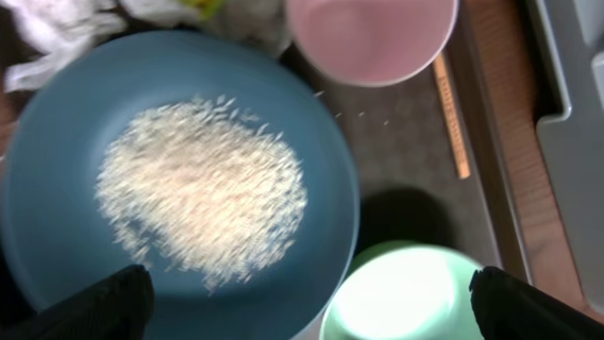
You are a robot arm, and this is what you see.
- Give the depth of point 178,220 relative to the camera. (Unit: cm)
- Point 178,220 sits about 24.9 cm away.
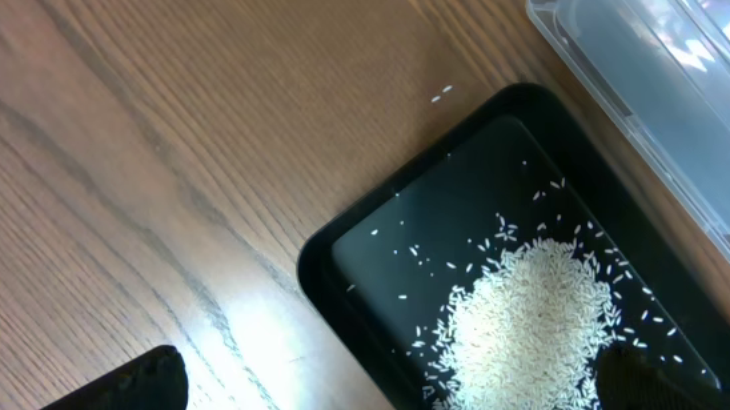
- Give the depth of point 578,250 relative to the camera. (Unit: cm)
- Point 578,250 sits about 28.3 cm away.
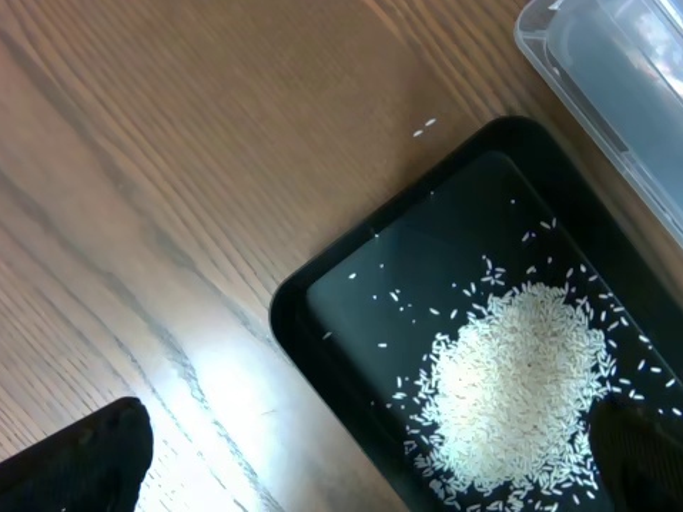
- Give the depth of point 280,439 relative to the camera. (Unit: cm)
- Point 280,439 sits about 28.6 cm away.
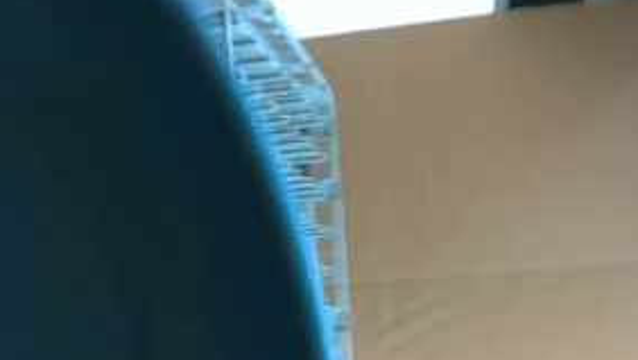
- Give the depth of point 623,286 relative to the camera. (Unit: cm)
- Point 623,286 sits about 110.4 cm away.
